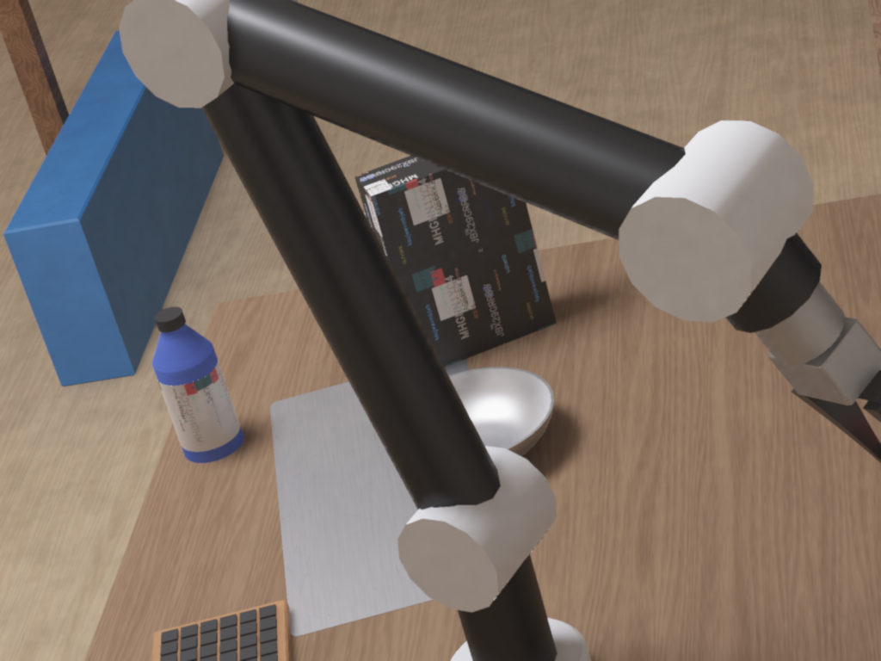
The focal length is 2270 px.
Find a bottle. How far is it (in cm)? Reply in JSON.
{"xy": [194, 390], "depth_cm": 235.7}
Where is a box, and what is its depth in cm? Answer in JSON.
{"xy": [458, 256], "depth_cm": 240.0}
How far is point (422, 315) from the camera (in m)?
2.416
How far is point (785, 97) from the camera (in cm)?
425.0
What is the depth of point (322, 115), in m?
1.628
